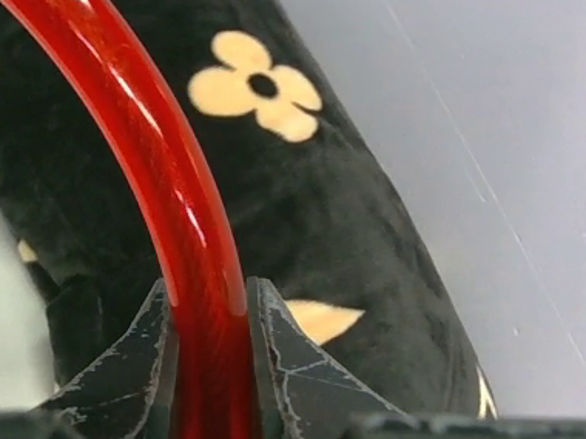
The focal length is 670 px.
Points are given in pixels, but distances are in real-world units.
The distance from the spot at pixel (127,262) to the spot at pixel (121,88) is 36.3 cm.
In this image, the depth of the spot at pixel (107,214) is roughly 45.1 cm.
Measured from the camera, the spot at pixel (127,262) is 44.6 cm away.
Seen from the camera, the spot at pixel (552,399) lies at a depth of 57.6 cm.
As for the spot at pixel (531,278) and the spot at pixel (121,88), the farther away is the spot at pixel (531,278).
From where the picture was taken, the spot at pixel (474,71) is about 61.9 cm away.
The scene depth at the spot at pixel (380,324) is 46.3 cm.
